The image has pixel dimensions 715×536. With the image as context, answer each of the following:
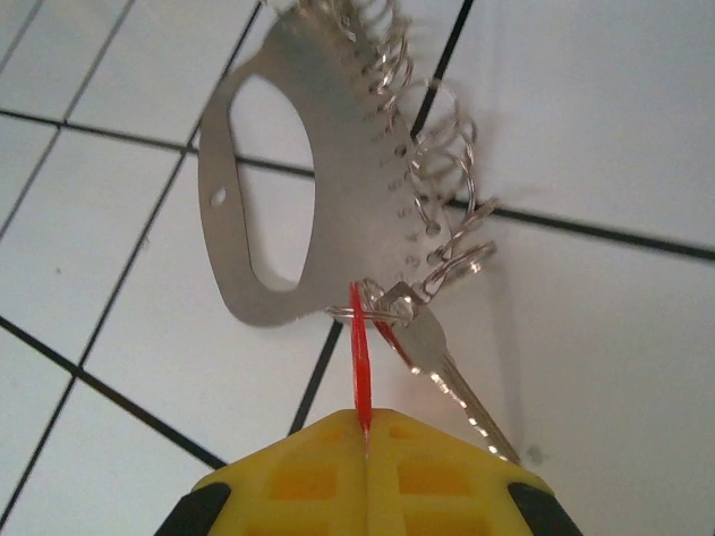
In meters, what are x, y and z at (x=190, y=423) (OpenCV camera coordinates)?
(-0.055, 0.051, 0.146)

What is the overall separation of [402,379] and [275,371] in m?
0.042

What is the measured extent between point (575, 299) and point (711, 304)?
1.12 inches

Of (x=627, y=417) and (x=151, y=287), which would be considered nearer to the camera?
(x=627, y=417)

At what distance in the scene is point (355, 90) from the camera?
164mm

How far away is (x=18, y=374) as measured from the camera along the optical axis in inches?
7.36

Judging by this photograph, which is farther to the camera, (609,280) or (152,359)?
(152,359)

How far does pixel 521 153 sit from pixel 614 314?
53mm

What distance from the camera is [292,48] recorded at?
18.5 cm

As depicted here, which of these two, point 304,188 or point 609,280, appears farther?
point 304,188

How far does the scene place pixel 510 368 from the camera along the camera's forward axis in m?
0.114

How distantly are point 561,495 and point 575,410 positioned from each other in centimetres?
1.9

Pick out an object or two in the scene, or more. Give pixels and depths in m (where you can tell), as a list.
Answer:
- silver key (448, 373): 0.119 m
- keyring (258, 238)
- thin red key (360, 357)

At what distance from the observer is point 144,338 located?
0.166 metres

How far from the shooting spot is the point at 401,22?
0.548ft

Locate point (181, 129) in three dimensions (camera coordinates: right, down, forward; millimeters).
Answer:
(-78, -61, 197)

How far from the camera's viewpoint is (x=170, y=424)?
14.9 cm

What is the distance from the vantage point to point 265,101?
182mm
